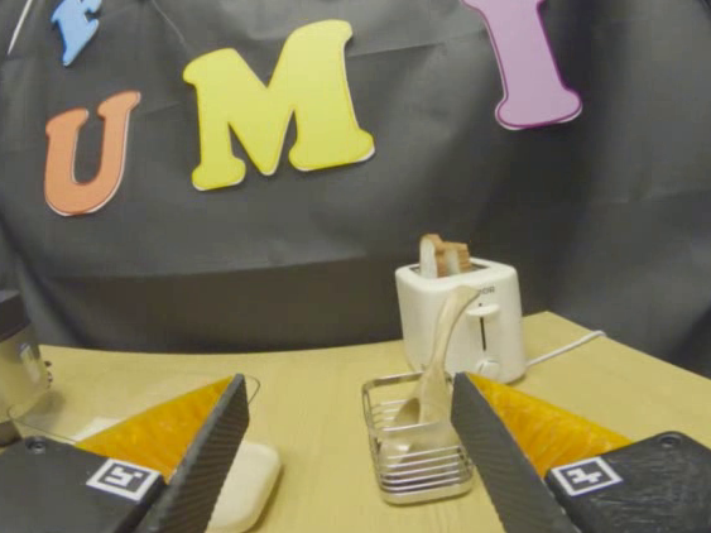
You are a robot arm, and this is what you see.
(1) Distance from camera to the point at (42,178) minus distance to the point at (177,437): what is it?
Solution: around 674 mm
(2) Find which of the point at (331,150) and the point at (30,58) lies farther from the camera.
Solution: the point at (30,58)
(3) Guess how far the point at (214,163) is from the lens.
Solution: around 713 mm
(4) How far do you reckon the point at (30,58) is from the point at (331,150)?
Solution: around 1077 mm
